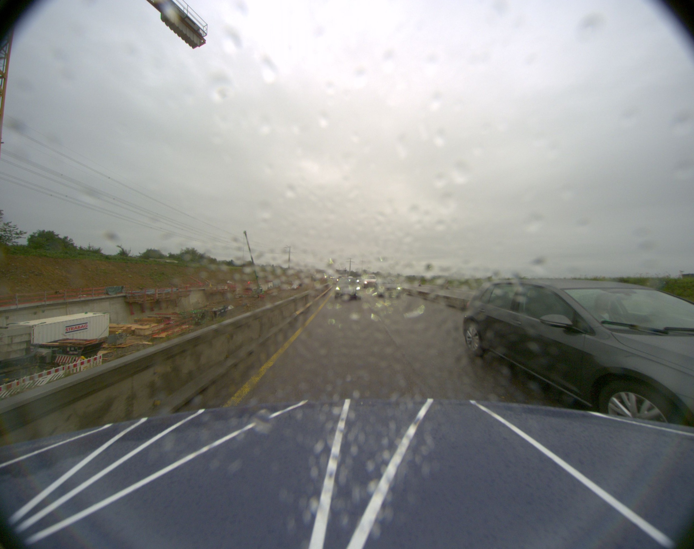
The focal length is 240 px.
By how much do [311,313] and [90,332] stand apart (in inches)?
1079

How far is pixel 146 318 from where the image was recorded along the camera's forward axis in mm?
32727

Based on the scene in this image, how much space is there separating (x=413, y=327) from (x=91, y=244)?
8302 centimetres

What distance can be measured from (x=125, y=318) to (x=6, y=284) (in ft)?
37.7

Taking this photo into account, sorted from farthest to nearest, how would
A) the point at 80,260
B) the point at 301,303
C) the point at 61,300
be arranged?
the point at 80,260 > the point at 61,300 > the point at 301,303

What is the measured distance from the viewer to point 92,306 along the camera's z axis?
3149 centimetres

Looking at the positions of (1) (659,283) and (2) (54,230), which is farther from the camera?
(2) (54,230)

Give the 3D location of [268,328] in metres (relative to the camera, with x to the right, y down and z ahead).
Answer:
(-2.04, 1.31, 6.24)

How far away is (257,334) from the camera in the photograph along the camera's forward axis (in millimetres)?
5506

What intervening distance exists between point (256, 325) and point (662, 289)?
2623 centimetres

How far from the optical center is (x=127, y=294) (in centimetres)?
3610

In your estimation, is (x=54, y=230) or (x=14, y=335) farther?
(x=54, y=230)

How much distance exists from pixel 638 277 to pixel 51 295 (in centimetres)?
6143

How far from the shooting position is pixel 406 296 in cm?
2032

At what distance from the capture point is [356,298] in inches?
710

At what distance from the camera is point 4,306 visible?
23348mm

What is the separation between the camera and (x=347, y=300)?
16.8 meters

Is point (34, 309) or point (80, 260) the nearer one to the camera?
point (34, 309)

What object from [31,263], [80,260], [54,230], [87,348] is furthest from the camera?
[54,230]

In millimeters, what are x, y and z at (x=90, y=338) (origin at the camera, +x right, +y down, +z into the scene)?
(-25610, 6050, 24226)

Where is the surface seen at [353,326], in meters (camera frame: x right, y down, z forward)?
(0.17, 1.64, 8.19)

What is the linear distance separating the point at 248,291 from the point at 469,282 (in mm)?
57500

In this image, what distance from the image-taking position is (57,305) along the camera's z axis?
27917mm
